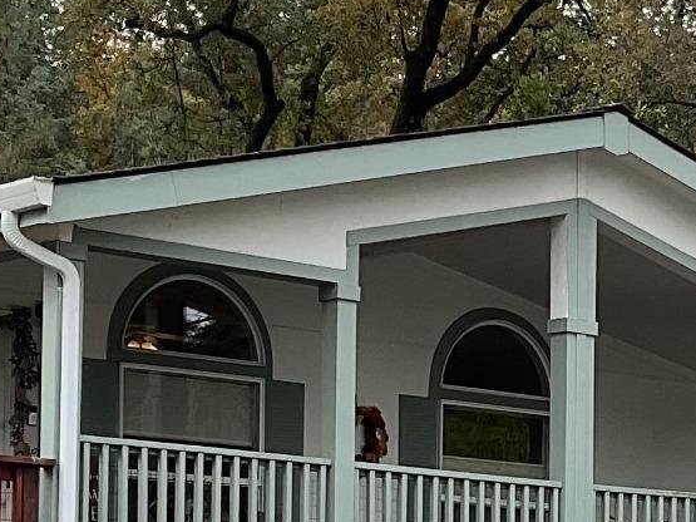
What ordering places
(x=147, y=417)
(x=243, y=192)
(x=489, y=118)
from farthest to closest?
(x=489, y=118) → (x=147, y=417) → (x=243, y=192)

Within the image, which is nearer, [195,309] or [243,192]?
[243,192]

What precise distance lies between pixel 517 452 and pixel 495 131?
12.8 feet

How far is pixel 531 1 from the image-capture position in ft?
94.1

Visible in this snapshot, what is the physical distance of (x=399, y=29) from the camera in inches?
1120

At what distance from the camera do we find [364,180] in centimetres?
1226

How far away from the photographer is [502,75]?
30.3 meters

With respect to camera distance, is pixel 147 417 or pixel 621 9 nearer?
pixel 147 417

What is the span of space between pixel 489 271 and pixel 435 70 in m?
16.6

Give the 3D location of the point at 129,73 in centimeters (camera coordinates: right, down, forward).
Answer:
(-313, -269, 3141)

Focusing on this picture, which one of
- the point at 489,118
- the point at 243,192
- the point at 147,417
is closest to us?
the point at 243,192

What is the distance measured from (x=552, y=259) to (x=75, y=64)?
18788mm

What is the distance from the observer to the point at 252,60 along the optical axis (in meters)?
30.4

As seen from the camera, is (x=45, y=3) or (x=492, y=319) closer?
(x=492, y=319)

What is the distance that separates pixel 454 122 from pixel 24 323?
17.4m

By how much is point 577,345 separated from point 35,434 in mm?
3382

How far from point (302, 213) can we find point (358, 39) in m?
16.6

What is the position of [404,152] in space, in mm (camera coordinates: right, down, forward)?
(322, -619, 12452)

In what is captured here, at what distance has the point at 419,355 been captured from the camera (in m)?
15.4

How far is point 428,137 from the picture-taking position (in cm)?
1250

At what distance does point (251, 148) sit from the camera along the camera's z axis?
2951 cm

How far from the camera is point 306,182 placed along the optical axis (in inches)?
468

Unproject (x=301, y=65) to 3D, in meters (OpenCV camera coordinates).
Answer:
(-0.64, -2.71, 30.38)
